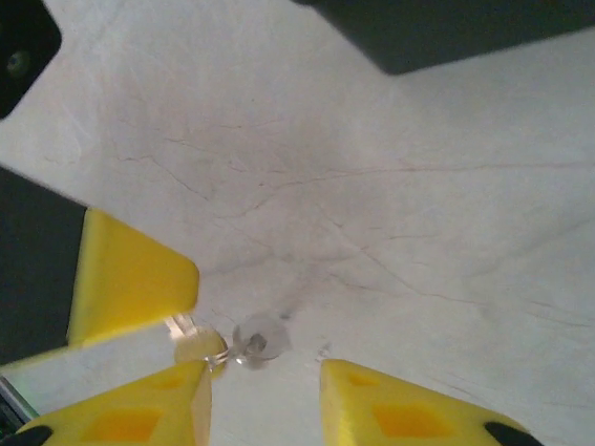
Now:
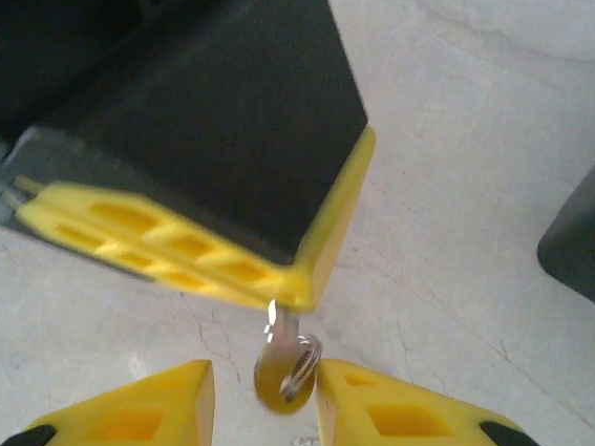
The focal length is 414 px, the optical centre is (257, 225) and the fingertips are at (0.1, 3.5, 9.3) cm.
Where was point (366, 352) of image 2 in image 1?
[316, 251]
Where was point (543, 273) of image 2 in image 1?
[393, 78]
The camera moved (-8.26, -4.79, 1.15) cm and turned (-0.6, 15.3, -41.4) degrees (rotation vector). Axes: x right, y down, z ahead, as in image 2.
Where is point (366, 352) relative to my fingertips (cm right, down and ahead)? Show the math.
In image 1: (316, 251)
Lens distortion: small
With the camera's turn undone = (316, 251) rotated by (0.6, -15.3, 41.4) degrees = (184, 241)
Parallax in x = 184 − 366 = -182 px
Pixels from centre = 184 − 257 = -73 px
Depth = (focal length × move right − pixels from centre × move ahead) ÷ parallax = (414 × (-8.26) − (-73) × 1.15) ÷ (-182) = (-3419.64 − (-83.95)) ÷ (-182) = -3335.69 ÷ (-182) = 18.3 cm
Right of the camera = (x − centre x) × depth ÷ focal length = (366 − 257) × 18.3 ÷ 414 = 4.8 cm
Down from the camera = (y − centre y) × depth ÷ focal length = (352 − 225) × 18.3 ÷ 414 = 5.6 cm
Offset = (right, down, depth) − fingertips = (4.8, 5.6, 18.3) − (0.1, 3.5, 9.3) = (4.7, 2.1, 9.0) cm
Between the fingers? no
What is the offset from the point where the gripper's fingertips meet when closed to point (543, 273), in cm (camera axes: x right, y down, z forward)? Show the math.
In image 1: (393, 78)
Lens distortion: small
With the camera's turn undone = (393, 78) rotated by (0.6, -15.3, 41.4) degrees = (346, 166)
Parallax in x = 346 − 543 = -197 px
Pixels from centre = 346 − 257 = 89 px
Depth = (focal length × move right − pixels from centre × move ahead) ÷ parallax = (414 × (-8.26) − 89 × 1.15) ÷ (-197) = (-3419.64 − 102.35) ÷ (-197) = -3521.99 ÷ (-197) = 17.9 cm
Right of the camera = (x − centre x) × depth ÷ focal length = (543 − 257) × 17.9 ÷ 414 = 12.4 cm
Down from the camera = (y − centre y) × depth ÷ focal length = (273 − 225) × 17.9 ÷ 414 = 2.1 cm
Offset = (right, down, depth) − fingertips = (12.4, 2.1, 17.9) − (0.1, 3.5, 9.3) = (12.3, -1.4, 8.6) cm
Between the fingers? no
